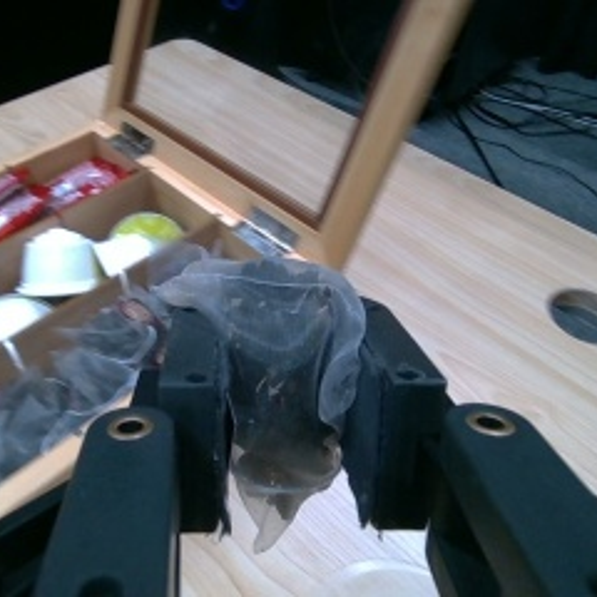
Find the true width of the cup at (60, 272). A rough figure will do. 4 cm or so.
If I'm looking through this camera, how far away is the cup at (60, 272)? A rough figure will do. Close to 31 cm.
